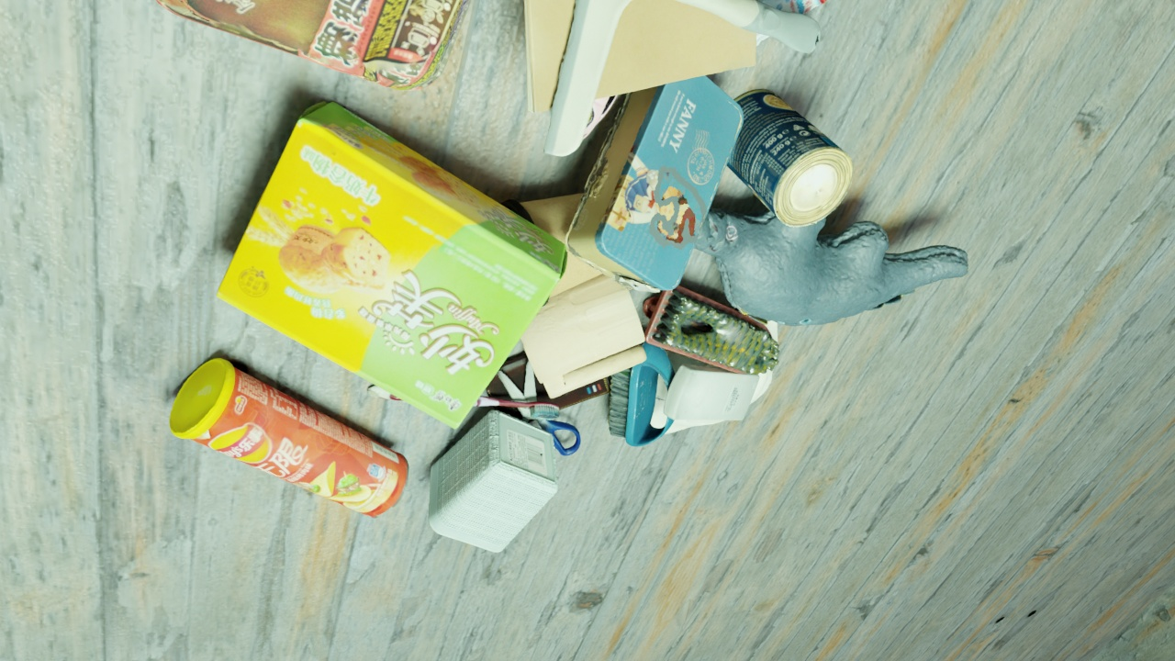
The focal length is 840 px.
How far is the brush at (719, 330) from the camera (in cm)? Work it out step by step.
Edge pixels: (643, 307), (779, 354)
Actual span parallel to the image plane ≈ 14.5 cm
Span in the image = √((779 - 643)² + (354 - 307)²) = 144 px
Depth = focal length · actual span / span in the image = 840 · 14.5 / 144 = 84.6 cm
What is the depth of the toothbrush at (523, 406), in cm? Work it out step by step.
Edge pixels: (368, 387), (558, 412)
Actual span parallel to the image plane ≈ 18.6 cm
Span in the image = √((558 - 368)² + (412 - 387)²) = 192 px
Depth = focal length · actual span / span in the image = 840 · 18.6 / 192 = 81.4 cm
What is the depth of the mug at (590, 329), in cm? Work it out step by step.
Edge pixels: (527, 357), (637, 311)
Actual span parallel to the image plane ≈ 11.0 cm
Span in the image = √((637 - 527)² + (357 - 311)²) = 119 px
Depth = focal length · actual span / span in the image = 840 · 11.0 / 119 = 77.6 cm
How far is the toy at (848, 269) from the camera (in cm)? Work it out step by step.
Edge pixels: (696, 246), (968, 270)
Actual span parallel to the image plane ≈ 26.6 cm
Span in the image = √((968 - 696)² + (270 - 246)²) = 273 px
Depth = focal length · actual span / span in the image = 840 · 26.6 / 273 = 81.8 cm
